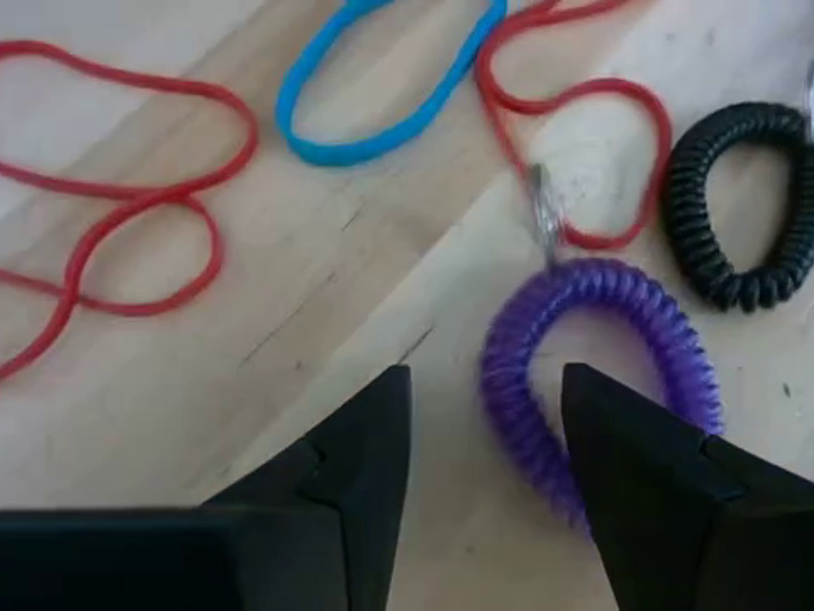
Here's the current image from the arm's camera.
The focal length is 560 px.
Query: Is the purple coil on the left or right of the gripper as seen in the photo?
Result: My answer: right.
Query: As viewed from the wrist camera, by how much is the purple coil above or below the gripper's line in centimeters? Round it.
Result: Around 2 cm up, I think.
